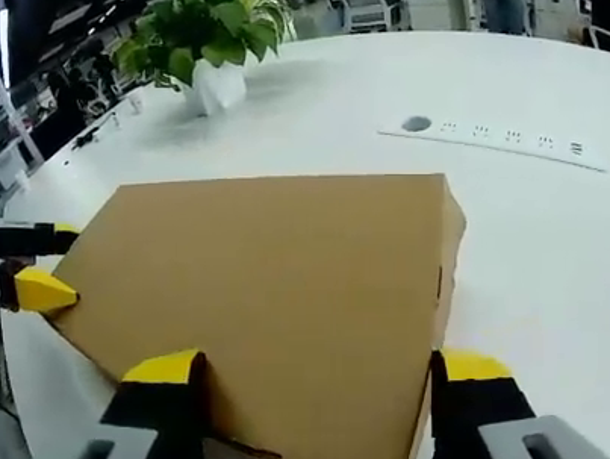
Prompt: Tell me the distance from the camera to the surface at 112,365.
Response: 13.1 cm.

Prompt: Tell me the distance from the camera to the surface at 255,400.
Response: 10.2 cm.

Prompt: Tell me the distance from the camera to the white pot @ 220,90.
Response: 62.7 cm.

Prompt: Tell me the distance from the camera to the surface at 156,205.
Response: 21.7 cm.

